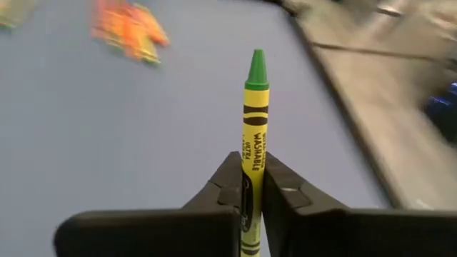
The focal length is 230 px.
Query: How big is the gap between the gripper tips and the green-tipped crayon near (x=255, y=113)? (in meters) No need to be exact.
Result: 0.04 meters
